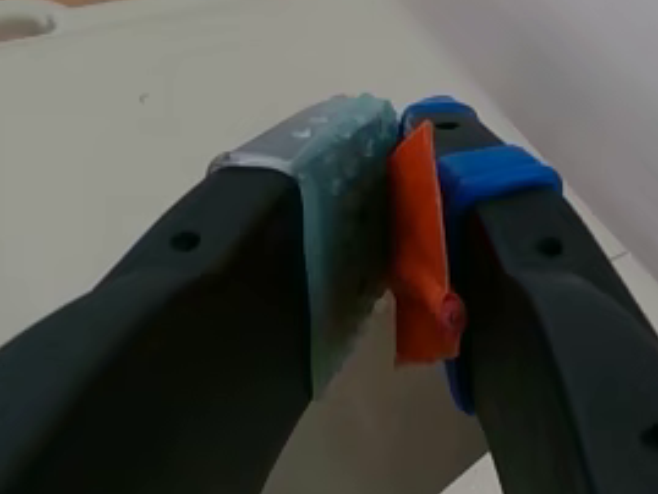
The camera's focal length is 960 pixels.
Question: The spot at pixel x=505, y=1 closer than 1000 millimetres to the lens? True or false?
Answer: True.

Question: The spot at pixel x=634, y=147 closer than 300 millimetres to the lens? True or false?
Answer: False.

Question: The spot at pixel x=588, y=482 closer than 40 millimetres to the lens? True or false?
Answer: False.

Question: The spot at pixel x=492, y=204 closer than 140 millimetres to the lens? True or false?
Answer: True.

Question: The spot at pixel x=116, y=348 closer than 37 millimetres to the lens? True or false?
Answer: False.

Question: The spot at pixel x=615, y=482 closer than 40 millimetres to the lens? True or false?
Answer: False.

